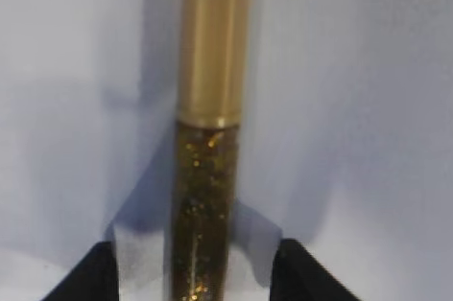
Distance between end-effector fingertips and the tube located at x=203, y=232?
=> Approximately 0.7in
